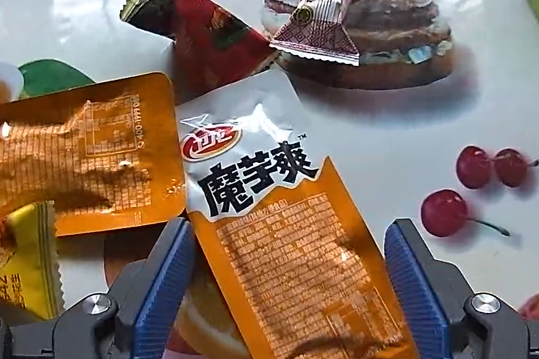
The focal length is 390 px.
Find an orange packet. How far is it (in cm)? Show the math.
Location: (298, 267)
Edge pixels: (217, 282), (360, 215)
Apparent size = √((360 - 217)² + (282 - 215)²) = 158 px
True size ≈ 5.2 cm
Distance = focal length × true size / apparent size = 390 × 5.2 / 158 = 12.8 cm
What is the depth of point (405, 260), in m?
0.097
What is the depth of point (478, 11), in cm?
19.5
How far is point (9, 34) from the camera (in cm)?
15.0
